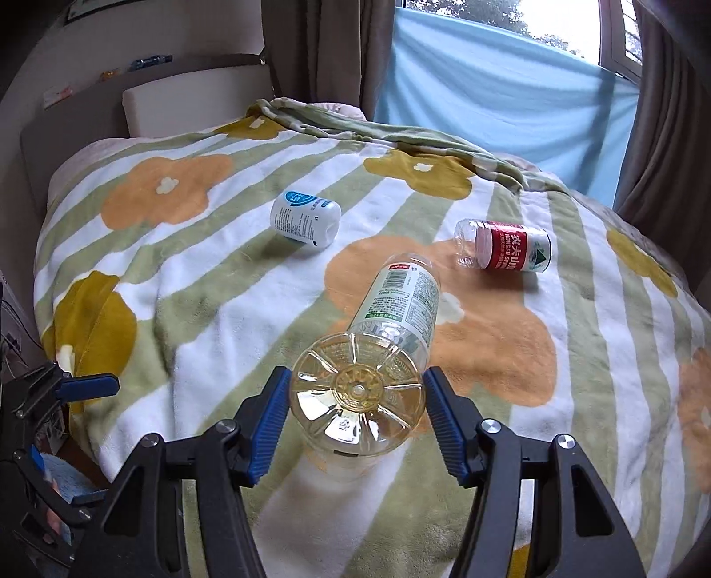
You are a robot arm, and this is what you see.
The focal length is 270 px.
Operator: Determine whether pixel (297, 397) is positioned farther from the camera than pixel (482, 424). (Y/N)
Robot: Y
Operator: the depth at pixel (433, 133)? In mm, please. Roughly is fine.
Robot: 583
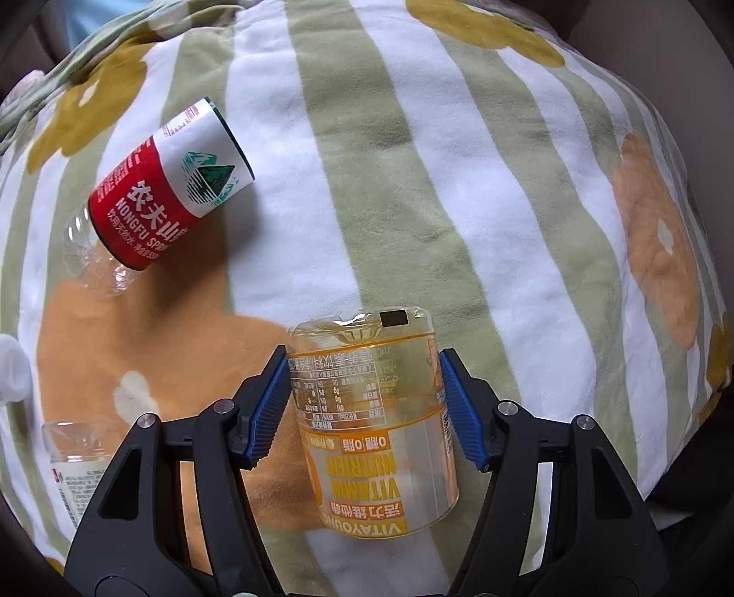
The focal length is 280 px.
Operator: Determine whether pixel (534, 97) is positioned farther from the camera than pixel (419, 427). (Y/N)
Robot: Y
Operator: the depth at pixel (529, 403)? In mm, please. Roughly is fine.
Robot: 134
